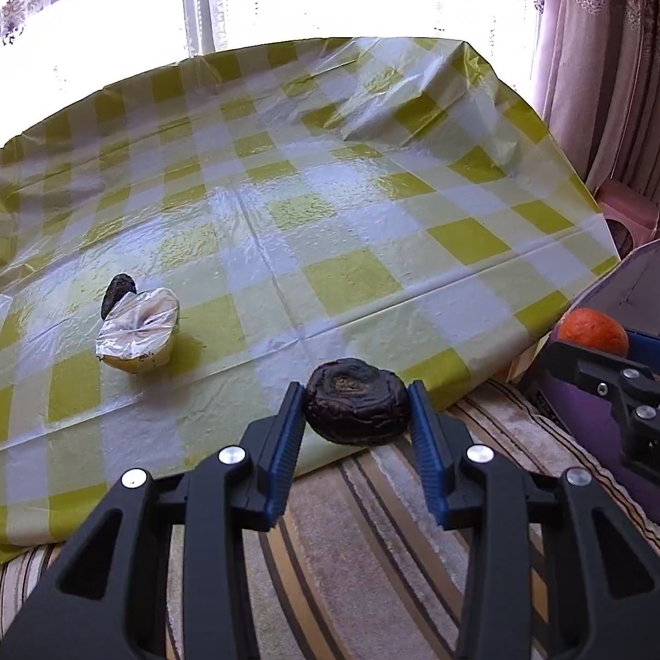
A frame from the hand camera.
(1) If the dark small fruit at (x=354, y=404) were shoved straight away from the large orange at (x=588, y=327), which way would it slide in the camera's view, right or left? Answer in JSON.
Solution: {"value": "left"}
(2) Does nudging the large orange at (x=588, y=327) on its left side, as the camera sees it, move it farther or closer, relative to the dark small fruit at (x=354, y=404)? Answer in JSON.
Solution: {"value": "farther"}
